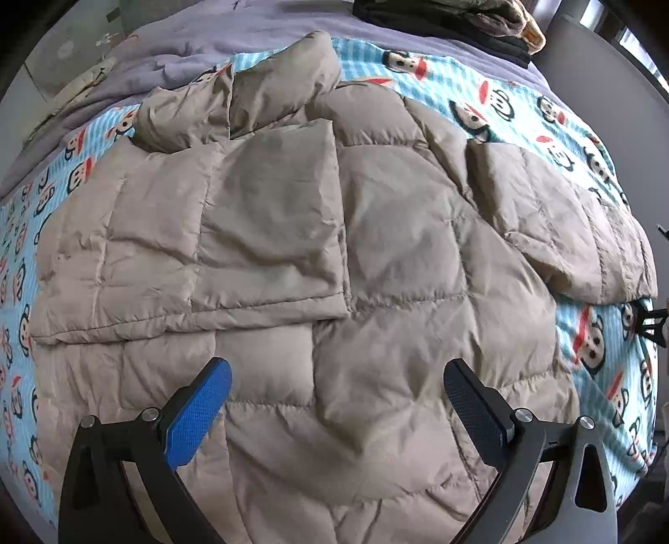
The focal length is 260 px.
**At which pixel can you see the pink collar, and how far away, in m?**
The camera can't see the pink collar from here.

**Find the collar and give the pixel.**
(259,96)

**How far are the spot at (367,374) and the spot at (287,282) from each other (m)? A rough figure will do.**
It's about 0.07 m.

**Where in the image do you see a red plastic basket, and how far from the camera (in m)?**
There isn't a red plastic basket in this view.

**Point to the big tan puffy coat.**
(397,268)

**Depth-wise, which is further back, the blue monkey blanket at (494,100) or the spot at (305,327)?**
The blue monkey blanket at (494,100) lies farther out.

